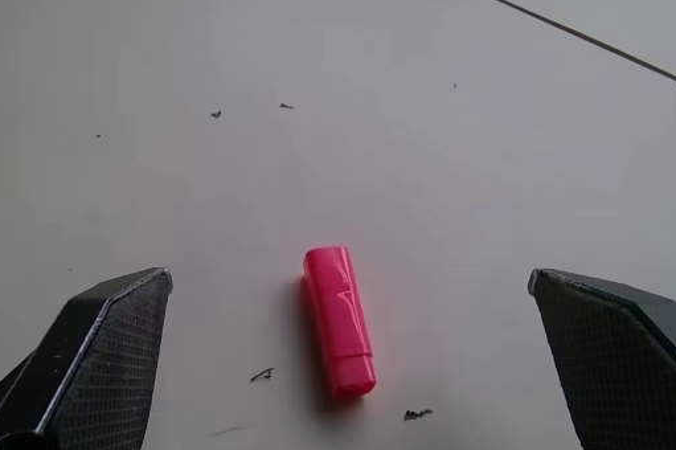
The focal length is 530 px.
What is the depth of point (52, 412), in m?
0.06
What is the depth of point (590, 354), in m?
0.08
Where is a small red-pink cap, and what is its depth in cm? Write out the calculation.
Pixel: (338, 319)
Endpoints: (321, 248), (356, 398)
Span in pixels = sqrt((356 - 321)^2 + (398 - 248)^2) = 154 px
Physical span: about 3.2 cm
Depth = focal length * physical span / span in pixels = 530 * 3.2 / 154 = 11.0 cm
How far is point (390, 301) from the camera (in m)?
0.12
